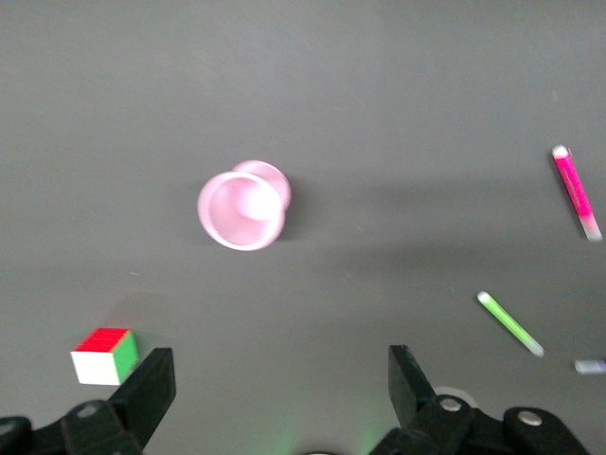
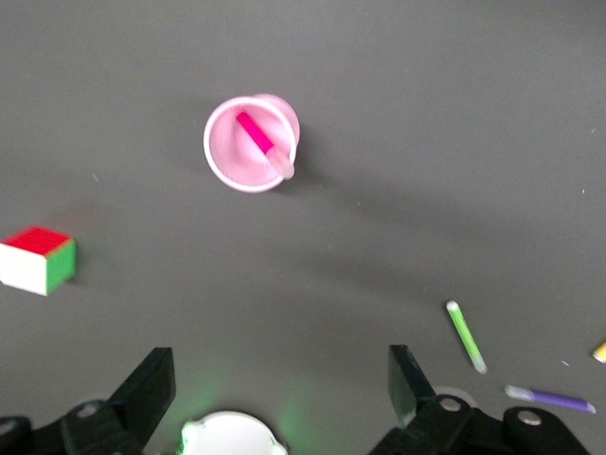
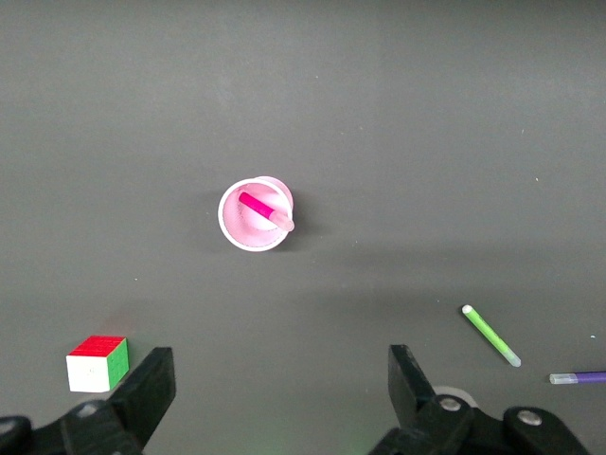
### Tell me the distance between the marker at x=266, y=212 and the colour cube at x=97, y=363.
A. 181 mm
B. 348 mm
B

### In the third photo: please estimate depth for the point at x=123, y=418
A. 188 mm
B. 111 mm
B

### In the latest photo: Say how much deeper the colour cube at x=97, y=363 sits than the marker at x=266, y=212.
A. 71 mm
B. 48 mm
A

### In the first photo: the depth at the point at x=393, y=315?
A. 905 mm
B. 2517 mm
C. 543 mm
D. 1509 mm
C

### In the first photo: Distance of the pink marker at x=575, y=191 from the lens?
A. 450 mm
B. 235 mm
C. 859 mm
A

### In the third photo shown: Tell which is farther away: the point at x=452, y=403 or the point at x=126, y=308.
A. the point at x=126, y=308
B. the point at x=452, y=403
A

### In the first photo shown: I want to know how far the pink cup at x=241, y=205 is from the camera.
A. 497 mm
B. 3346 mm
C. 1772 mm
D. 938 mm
A

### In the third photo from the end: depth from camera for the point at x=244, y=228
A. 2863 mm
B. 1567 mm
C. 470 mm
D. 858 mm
C

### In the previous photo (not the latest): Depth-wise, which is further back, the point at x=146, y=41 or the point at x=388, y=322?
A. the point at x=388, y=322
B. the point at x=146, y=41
A

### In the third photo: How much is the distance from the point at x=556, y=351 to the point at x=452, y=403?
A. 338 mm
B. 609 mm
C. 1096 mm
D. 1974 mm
B

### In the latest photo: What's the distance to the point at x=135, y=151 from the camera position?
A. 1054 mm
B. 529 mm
B

